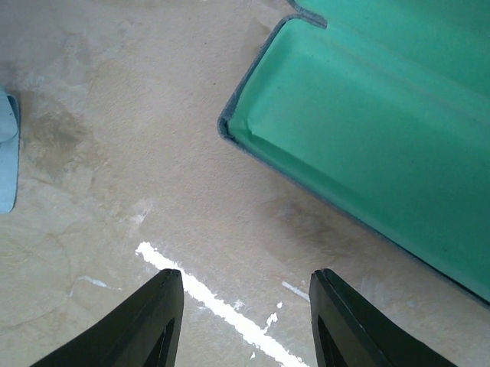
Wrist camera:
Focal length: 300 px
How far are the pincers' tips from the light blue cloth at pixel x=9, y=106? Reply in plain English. Estimated at 19.2 cm.
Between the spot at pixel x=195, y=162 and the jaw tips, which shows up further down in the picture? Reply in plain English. In the picture, the jaw tips appear further down.
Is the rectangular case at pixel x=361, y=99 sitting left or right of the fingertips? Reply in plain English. Hmm, right.
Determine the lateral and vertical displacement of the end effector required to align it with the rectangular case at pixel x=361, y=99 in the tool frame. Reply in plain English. It's 5.3 cm to the right and 4.5 cm up.
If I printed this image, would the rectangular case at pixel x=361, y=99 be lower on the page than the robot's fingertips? No.
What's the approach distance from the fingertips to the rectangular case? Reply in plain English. The rectangular case is 7.2 cm ahead.
